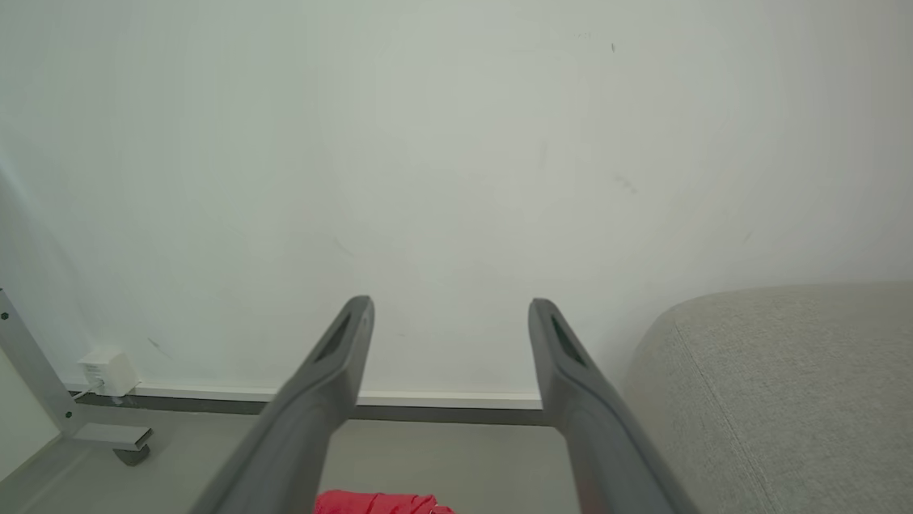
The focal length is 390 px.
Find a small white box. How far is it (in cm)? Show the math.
Location: (107, 365)
Edges: (95, 349), (122, 396)
Size in pixels = √((122 - 95)² + (396 - 349)²) = 54 px
True size ≈ 11.7 cm
Depth = focal length · true size / size in pixels = 390 · 11.7 / 54 = 84.5 cm
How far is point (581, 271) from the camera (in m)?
0.584
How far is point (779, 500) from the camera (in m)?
0.233
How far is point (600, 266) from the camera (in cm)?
57.5
